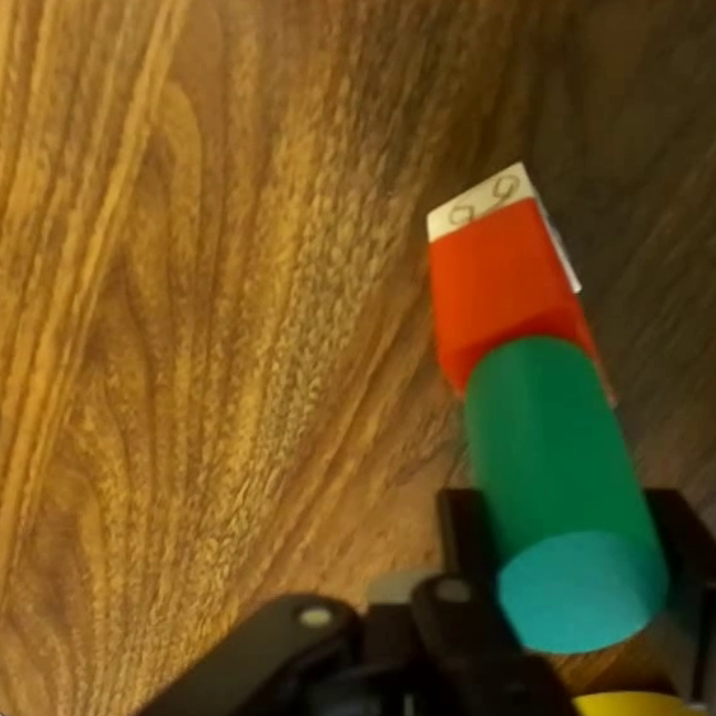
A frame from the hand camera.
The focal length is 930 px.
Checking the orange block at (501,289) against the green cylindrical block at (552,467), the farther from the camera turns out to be the orange block.
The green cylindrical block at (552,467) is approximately 2.5cm in width.
